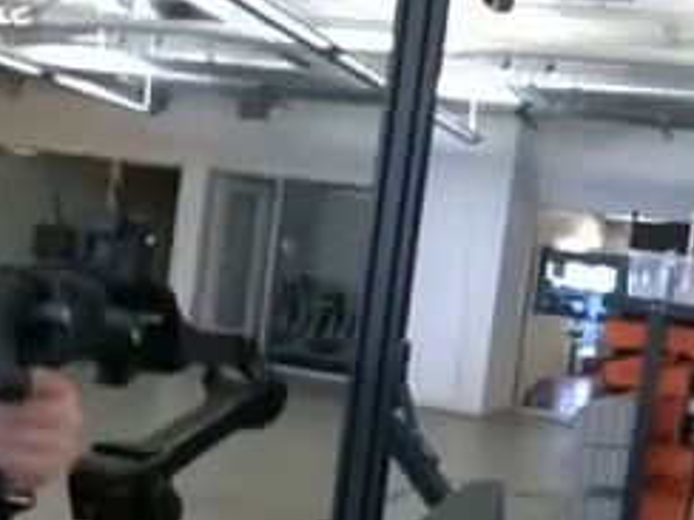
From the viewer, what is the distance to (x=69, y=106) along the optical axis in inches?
223.98

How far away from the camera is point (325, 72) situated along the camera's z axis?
17.320 feet

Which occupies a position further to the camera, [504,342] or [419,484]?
[504,342]

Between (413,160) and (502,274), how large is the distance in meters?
4.459

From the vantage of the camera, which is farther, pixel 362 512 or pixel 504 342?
pixel 504 342

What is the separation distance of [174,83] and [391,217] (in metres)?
4.942

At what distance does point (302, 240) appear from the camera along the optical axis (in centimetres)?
529.8

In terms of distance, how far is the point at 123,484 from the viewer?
0.876 m

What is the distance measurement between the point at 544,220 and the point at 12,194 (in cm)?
296.2

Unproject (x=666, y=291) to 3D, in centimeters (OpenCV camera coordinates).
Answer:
(98.6, 9.1, 272.8)

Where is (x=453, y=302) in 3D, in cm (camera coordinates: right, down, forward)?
(61.8, 24.5, 527.0)

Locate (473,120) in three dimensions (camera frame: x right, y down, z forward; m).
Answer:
(0.732, -0.787, 5.294)

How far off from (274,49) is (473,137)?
1178 mm

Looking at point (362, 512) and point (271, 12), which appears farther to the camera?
point (271, 12)

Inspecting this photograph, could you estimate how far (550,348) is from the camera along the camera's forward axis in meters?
5.021

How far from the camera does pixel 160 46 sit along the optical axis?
5.531 meters

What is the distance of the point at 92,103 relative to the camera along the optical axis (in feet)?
18.572

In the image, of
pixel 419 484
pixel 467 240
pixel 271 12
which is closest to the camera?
pixel 419 484

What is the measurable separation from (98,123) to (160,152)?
0.394 meters

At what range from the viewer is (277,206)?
17.551ft

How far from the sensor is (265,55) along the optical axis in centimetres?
537.8

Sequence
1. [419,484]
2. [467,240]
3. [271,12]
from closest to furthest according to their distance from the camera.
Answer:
[419,484], [271,12], [467,240]

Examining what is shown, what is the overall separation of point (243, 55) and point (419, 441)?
4846mm
